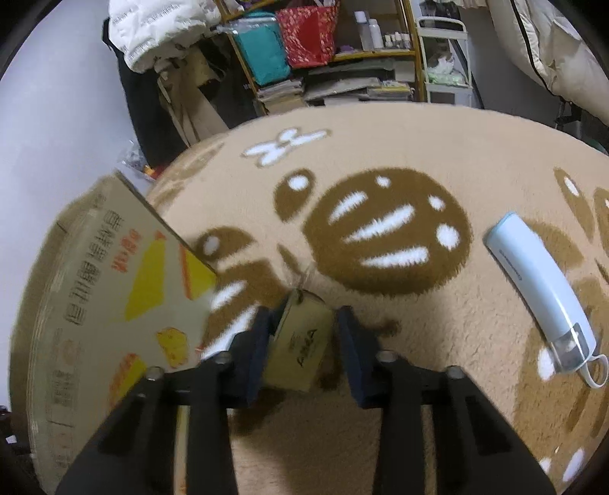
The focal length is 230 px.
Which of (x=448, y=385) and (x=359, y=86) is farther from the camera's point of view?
(x=359, y=86)

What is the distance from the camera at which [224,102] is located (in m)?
0.843

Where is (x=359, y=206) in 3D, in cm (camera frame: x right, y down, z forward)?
(4.0, -3.4, 16.8)

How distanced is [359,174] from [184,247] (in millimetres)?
148

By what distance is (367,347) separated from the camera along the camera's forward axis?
0.083 m

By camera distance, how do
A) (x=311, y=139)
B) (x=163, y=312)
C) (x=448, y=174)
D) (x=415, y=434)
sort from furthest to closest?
(x=311, y=139), (x=448, y=174), (x=163, y=312), (x=415, y=434)

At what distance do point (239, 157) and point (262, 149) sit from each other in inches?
1.32

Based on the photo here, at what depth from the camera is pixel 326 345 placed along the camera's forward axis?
0.123m

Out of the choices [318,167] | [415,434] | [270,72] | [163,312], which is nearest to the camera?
[415,434]

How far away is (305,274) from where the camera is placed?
0.152m

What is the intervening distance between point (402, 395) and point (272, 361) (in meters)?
0.064

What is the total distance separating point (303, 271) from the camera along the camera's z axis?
0.505 ft

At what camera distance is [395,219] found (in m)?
0.154

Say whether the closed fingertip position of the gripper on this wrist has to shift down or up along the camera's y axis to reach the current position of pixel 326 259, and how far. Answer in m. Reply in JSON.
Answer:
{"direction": "up", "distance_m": 0.032}

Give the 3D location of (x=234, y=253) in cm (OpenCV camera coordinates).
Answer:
(-5.4, 0.1, 17.6)

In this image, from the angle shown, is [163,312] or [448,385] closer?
[448,385]

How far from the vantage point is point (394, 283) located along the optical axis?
0.133 metres

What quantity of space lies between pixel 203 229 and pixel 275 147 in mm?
136

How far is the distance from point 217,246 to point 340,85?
2.993 ft

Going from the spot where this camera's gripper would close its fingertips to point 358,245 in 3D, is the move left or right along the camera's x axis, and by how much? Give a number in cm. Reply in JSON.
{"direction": "right", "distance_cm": 3.5}

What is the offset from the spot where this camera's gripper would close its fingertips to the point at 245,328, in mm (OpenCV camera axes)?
(-39, 12, 13)

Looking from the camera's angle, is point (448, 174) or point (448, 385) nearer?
point (448, 385)

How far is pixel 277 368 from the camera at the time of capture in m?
0.103

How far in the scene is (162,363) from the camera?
0.339ft

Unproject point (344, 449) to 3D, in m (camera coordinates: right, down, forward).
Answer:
(0.021, 0.101, 0.088)

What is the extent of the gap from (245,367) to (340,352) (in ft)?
0.213

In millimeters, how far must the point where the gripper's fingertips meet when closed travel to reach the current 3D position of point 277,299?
27
